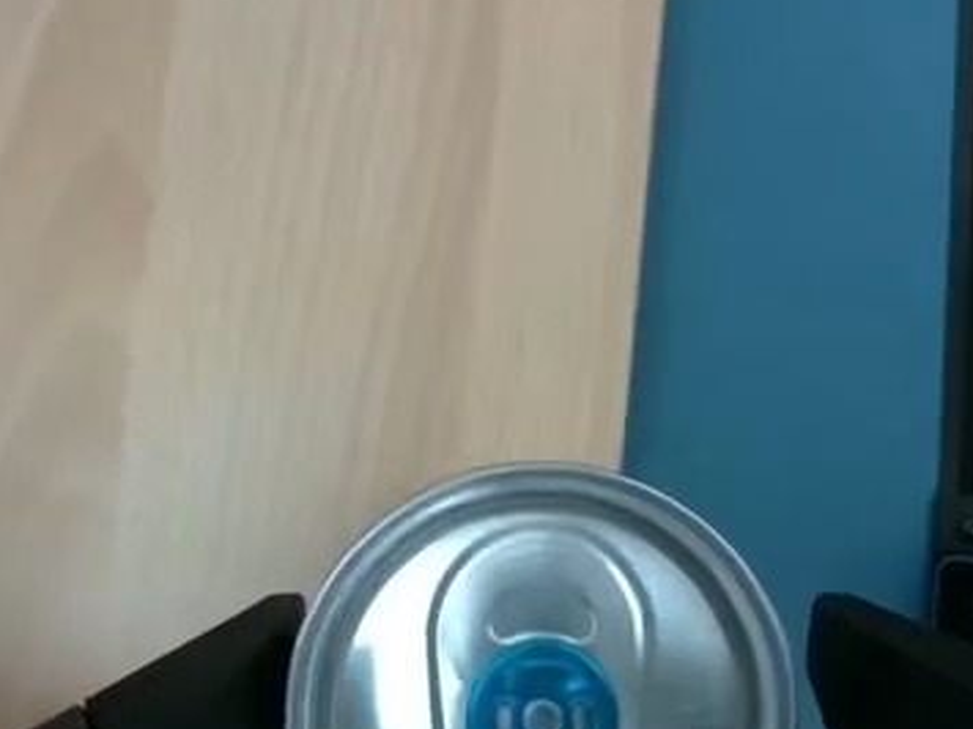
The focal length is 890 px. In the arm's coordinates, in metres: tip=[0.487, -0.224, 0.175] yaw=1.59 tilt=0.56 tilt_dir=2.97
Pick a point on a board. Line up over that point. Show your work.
Board: at (253, 305)
Spot straight below the gripper: (561, 631)
Offset right in the image ≈ -0.055 m
Offset up in the image ≈ 0.083 m
Image right, in the arm's axes = (cos(yaw), sin(yaw)) = (cos(1.59), sin(1.59)) = (-0.019, 1.000)
Image up, in the arm's axes = (-sin(yaw), cos(yaw)) = (-1.000, -0.019)
Move = offset right * image right + offset up * image up = -0.055 * (-0.019, 1.000) + 0.083 * (-1.000, -0.019) = (-0.082, -0.057) m
New position = tip + move = (0.487, -0.224) + (-0.082, -0.057) = (0.405, -0.281) m
Distance to move = sqrt((-0.082)^2 + (-0.057)^2) = 0.100 m
Lined up already (within 0.02 m)? 0.100 >= 0.02, so no
